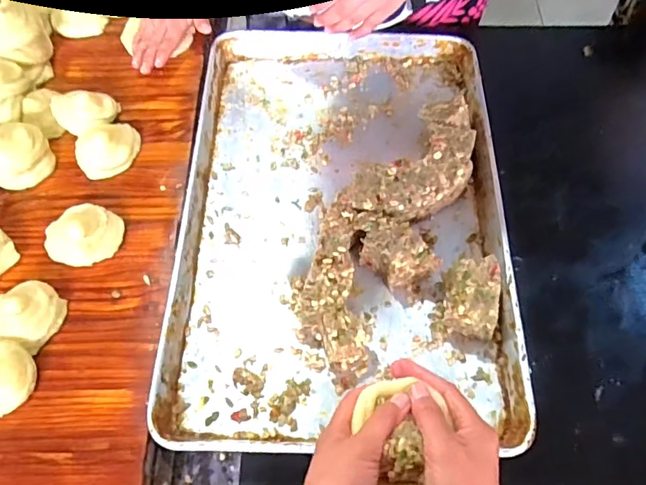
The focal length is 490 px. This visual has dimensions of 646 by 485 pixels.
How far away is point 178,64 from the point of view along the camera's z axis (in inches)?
30.02

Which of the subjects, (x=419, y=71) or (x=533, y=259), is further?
(x=419, y=71)

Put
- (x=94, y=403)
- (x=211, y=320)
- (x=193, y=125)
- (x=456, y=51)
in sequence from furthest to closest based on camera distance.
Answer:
1. (x=456, y=51)
2. (x=193, y=125)
3. (x=211, y=320)
4. (x=94, y=403)

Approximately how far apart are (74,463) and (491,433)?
16.25 inches

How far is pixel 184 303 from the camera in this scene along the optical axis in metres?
0.599

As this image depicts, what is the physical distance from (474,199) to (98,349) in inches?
20.16

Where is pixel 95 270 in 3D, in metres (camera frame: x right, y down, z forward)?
(-0.279, 0.035, 0.608)

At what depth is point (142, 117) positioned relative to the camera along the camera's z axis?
720 millimetres

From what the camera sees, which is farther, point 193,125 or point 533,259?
point 193,125

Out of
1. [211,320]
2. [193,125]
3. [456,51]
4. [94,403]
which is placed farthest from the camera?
[456,51]

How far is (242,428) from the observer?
54.9cm

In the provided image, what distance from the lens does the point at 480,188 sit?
678 millimetres

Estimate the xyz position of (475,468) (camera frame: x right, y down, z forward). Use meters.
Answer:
(0.103, 0.152, 0.334)

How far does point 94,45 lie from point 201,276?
44.6 centimetres

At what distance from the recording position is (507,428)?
54.4 centimetres

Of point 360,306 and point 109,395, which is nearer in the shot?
point 109,395

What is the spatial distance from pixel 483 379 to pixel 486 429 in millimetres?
219

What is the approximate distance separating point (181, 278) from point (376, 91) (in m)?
0.413

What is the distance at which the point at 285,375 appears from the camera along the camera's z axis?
0.576m

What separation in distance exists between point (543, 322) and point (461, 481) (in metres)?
0.325

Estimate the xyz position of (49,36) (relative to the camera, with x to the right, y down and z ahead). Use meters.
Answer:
(-0.437, -0.330, 0.792)

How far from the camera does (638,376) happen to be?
578 mm

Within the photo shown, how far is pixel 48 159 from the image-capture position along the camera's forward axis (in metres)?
0.676
